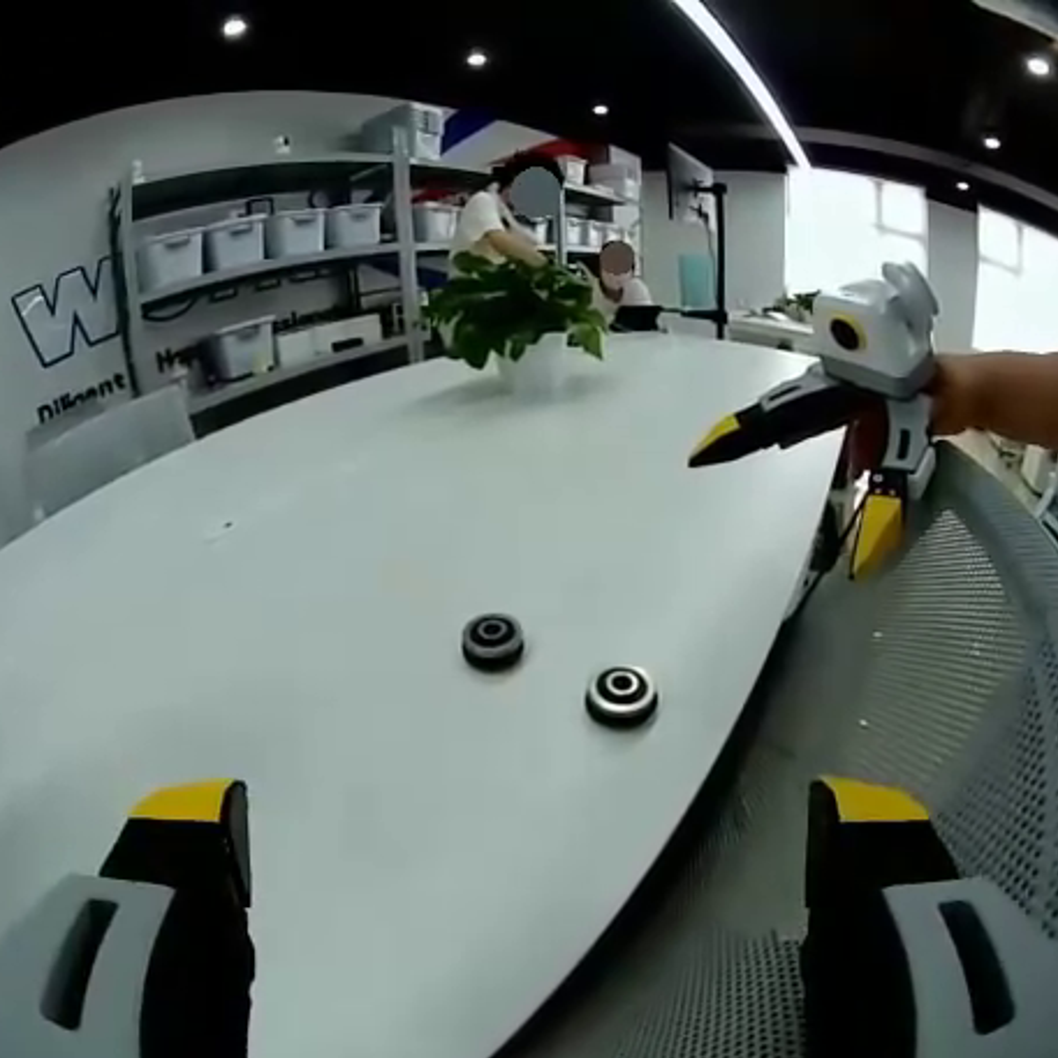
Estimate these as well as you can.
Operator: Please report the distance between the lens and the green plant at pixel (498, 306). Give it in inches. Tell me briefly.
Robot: The green plant at pixel (498, 306) appears at a camera distance of 32.5 in.
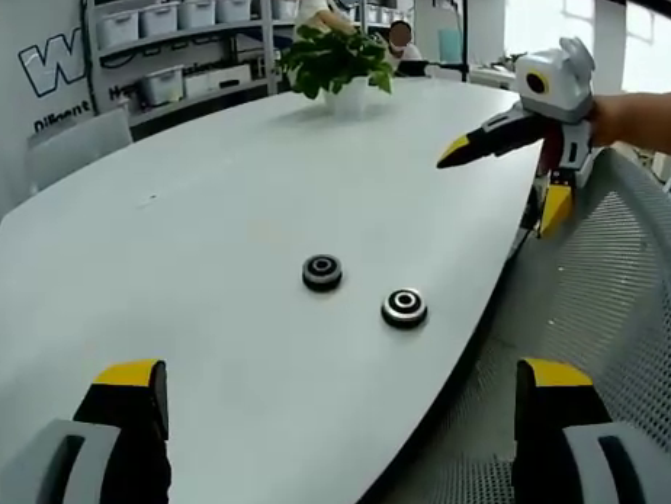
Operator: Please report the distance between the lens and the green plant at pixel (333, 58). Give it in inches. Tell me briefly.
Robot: The green plant at pixel (333, 58) appears at a camera distance of 32.0 in.
